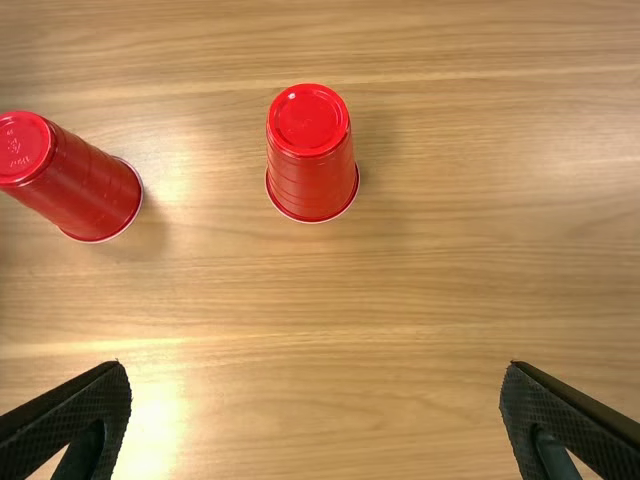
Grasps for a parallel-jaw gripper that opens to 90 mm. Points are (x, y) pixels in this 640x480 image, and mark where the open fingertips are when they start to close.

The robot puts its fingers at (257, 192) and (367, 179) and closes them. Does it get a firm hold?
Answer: No

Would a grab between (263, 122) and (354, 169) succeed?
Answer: Yes

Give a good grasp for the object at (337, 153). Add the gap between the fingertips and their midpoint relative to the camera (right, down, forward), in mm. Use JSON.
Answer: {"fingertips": [[256, 155], [363, 147]], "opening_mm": 88, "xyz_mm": [-3, -73, 316]}

